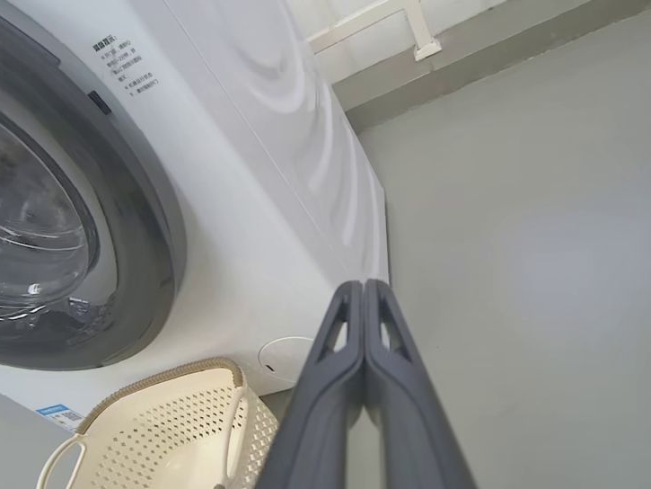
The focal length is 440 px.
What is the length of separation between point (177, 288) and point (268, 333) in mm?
140

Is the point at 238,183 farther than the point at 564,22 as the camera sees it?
No

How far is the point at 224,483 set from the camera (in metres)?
0.44

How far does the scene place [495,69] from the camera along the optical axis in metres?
1.07

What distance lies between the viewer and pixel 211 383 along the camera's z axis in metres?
0.60

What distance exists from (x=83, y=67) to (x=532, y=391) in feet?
1.73

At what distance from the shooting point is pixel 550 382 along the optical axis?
469 millimetres

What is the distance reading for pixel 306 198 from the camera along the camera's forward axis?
490 mm

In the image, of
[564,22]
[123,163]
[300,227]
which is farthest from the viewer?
[564,22]

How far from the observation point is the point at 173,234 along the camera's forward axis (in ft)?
1.34

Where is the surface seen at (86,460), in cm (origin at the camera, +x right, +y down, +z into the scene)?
(-31.9, 28.9, 60.8)

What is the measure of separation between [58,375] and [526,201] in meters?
0.75

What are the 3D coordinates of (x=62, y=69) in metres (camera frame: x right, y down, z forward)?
(-0.195, -0.130, 0.324)

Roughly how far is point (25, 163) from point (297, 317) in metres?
0.32

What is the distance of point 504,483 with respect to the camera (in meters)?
0.42

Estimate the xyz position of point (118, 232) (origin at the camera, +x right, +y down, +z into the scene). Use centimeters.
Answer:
(-18.4, -1.1, 39.9)

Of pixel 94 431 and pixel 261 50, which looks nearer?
pixel 261 50

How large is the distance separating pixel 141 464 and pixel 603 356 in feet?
2.07

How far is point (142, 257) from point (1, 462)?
2.727 ft

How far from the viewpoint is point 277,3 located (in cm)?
60.6

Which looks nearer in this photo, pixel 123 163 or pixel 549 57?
pixel 123 163

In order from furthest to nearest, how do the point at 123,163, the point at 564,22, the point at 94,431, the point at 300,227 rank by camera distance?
the point at 564,22, the point at 94,431, the point at 300,227, the point at 123,163

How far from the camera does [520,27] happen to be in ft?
3.32
